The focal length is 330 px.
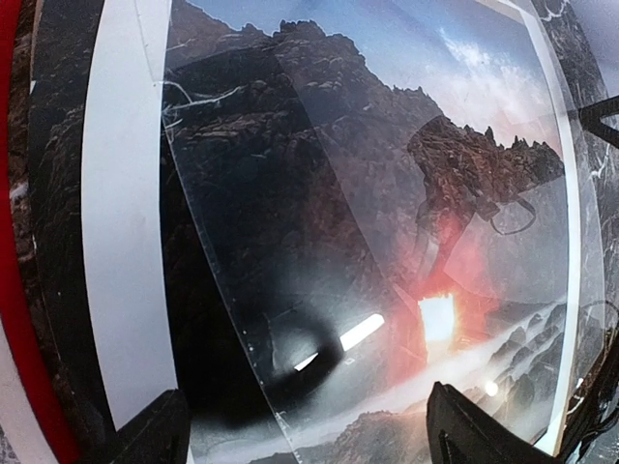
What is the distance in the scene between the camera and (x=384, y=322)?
0.13 m

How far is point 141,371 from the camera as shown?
0.302ft

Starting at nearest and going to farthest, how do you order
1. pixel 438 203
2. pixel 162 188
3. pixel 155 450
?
pixel 155 450 < pixel 162 188 < pixel 438 203

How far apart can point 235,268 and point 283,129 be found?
0.163 ft

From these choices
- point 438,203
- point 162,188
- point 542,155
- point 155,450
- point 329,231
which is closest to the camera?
point 155,450

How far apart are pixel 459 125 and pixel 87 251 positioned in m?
0.17

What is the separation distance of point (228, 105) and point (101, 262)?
6.5 cm

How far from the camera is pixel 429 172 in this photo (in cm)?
13.6

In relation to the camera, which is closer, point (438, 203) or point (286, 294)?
point (286, 294)

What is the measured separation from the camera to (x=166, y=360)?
95 millimetres

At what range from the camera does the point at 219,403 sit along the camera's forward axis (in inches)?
4.01

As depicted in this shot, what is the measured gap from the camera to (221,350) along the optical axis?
102 mm

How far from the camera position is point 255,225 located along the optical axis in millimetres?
107

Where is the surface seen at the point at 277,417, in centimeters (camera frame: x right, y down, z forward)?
(-0.9, 6.7, 10.9)

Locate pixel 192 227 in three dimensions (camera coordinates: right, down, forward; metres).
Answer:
(-0.033, -0.002, 0.099)

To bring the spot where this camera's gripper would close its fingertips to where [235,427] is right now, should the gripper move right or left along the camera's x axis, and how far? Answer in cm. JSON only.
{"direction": "left", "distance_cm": 2.6}

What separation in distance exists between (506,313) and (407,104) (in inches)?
4.87

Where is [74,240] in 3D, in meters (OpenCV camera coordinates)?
(-0.070, 0.002, 0.086)

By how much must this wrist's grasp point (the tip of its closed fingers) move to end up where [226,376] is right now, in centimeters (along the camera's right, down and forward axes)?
(-2.7, -0.6, 1.0)

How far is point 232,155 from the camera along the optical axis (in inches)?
4.07

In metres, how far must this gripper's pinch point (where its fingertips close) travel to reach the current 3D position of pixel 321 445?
0.04

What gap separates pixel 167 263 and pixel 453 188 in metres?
0.12

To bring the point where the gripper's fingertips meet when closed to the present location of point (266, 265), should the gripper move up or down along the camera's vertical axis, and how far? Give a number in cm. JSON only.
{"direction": "up", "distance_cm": 4.4}

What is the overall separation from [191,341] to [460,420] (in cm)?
8.2

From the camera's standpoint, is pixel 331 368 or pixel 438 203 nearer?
pixel 331 368

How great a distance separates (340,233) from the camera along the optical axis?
4.66 inches

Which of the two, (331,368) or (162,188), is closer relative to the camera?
(162,188)
